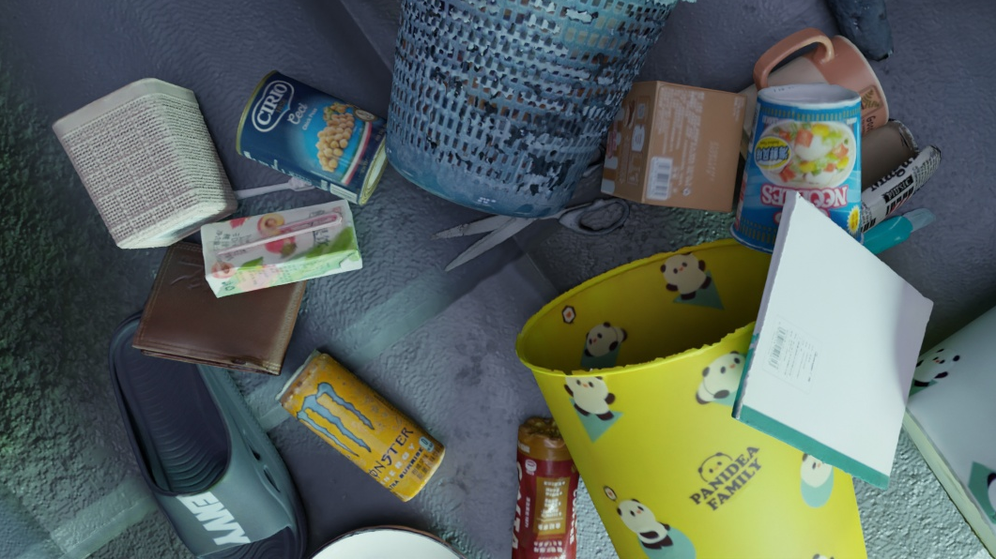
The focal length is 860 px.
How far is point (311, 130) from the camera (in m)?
0.67
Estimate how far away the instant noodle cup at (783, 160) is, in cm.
62.8
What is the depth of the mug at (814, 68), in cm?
69.0
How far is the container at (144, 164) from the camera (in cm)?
69.7
